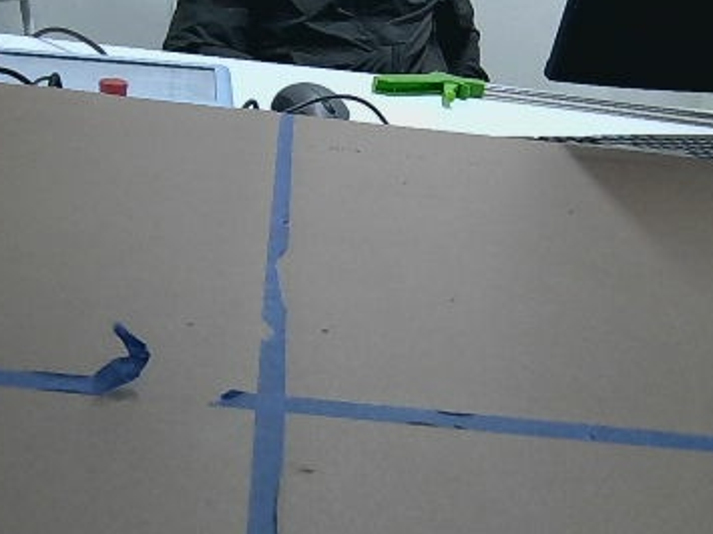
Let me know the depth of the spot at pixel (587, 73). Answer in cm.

approximately 76 cm

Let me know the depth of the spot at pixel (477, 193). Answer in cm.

approximately 58 cm

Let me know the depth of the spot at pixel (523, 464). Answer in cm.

approximately 32 cm

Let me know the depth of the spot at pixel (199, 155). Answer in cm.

approximately 57 cm

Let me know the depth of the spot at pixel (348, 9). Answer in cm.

approximately 167 cm

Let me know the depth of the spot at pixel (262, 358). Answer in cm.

approximately 36 cm

